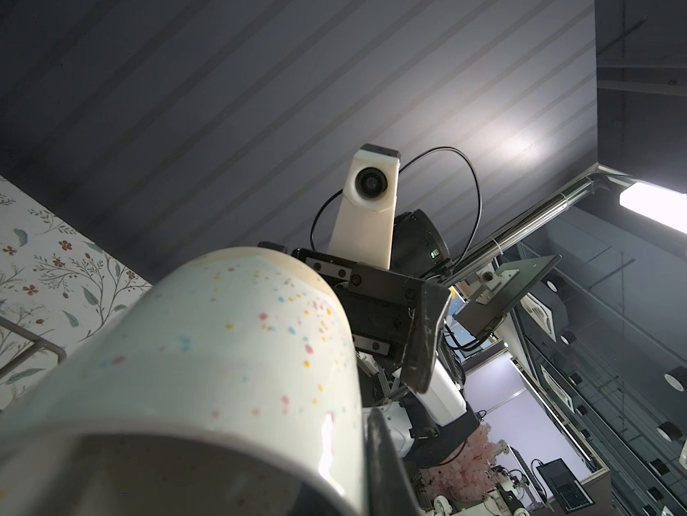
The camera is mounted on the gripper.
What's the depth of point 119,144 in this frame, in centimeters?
47.6
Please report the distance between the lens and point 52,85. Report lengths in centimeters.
42.7
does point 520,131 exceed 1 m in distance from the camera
No
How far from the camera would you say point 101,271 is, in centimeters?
47.8
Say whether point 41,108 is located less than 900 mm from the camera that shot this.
Yes
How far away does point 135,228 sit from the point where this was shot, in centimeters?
54.5
